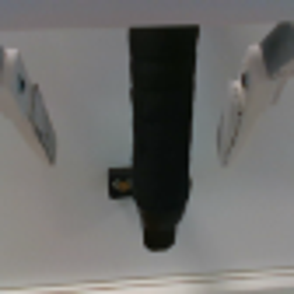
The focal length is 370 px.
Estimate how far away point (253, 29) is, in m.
0.257
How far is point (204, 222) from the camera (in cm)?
31.9
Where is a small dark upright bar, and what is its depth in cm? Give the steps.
Location: (162, 131)
Endpoints: (134, 138), (190, 138)
Size in pixels = 190 - 134 = 56 px
True size: about 2.7 cm
Depth = focal length * true size / size in pixels = 370 * 2.7 / 56 = 17.8 cm
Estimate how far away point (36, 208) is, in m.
0.298
